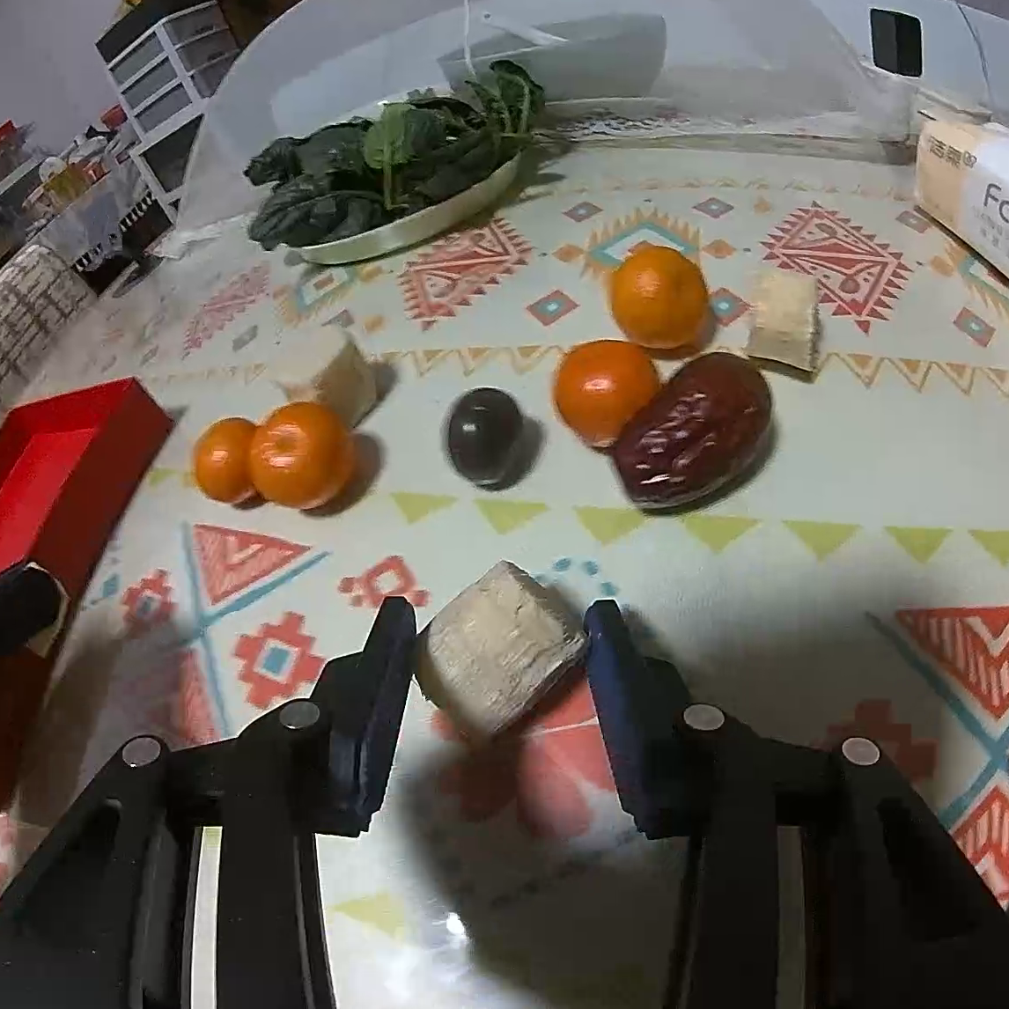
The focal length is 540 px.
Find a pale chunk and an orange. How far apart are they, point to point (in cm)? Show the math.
Pale chunk: at (504, 637), depth ≈ 10.6 cm
Orange: at (602, 383), depth ≈ 14.6 cm
Gap across the image ≈ 6.4 cm
Depth gap = 14.6 - 10.6 = 4.0 cm
Distance = √(gap across the image² + depth gap²) = √(6.4² + 4.0²) = 7.5 cm
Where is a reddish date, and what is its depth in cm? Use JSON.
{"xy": [705, 426], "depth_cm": 12.7}
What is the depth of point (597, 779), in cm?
10.8
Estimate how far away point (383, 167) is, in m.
0.27
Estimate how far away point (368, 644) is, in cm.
9.8
